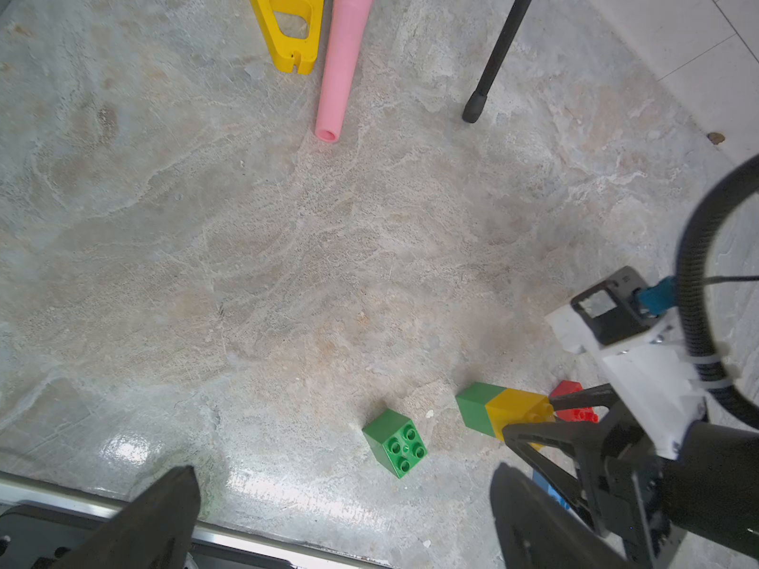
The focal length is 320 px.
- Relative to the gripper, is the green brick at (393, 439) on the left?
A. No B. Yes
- A.
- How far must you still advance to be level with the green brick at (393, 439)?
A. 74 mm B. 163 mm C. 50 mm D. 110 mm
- D.
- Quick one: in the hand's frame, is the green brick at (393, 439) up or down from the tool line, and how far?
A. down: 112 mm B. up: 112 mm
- A.
